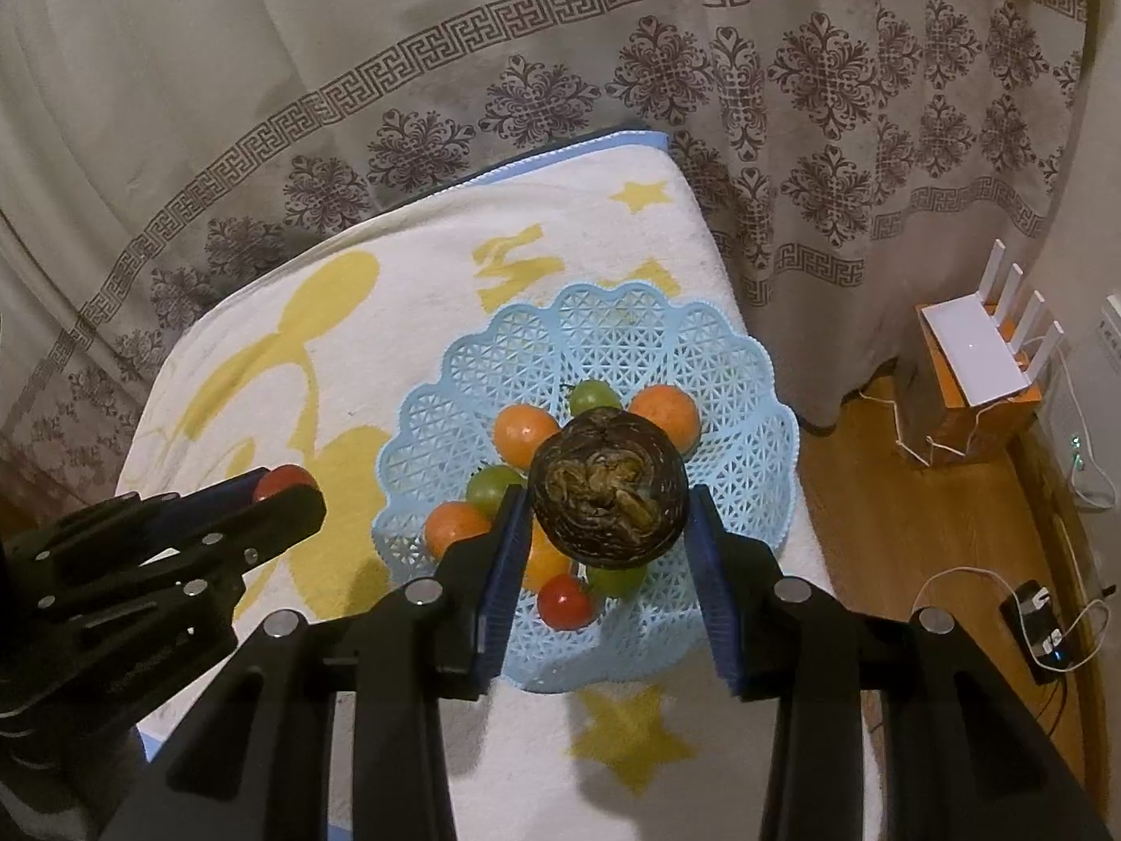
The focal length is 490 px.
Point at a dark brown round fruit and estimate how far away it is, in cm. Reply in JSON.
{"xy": [607, 498], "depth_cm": 10.6}
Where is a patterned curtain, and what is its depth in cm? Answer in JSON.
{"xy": [689, 95], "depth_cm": 50.2}
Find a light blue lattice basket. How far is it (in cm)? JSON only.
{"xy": [736, 412], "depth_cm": 24.0}
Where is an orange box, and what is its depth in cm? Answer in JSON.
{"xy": [966, 434], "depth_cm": 71.1}
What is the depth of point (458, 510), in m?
0.226
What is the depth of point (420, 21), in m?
0.390
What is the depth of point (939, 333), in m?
0.736
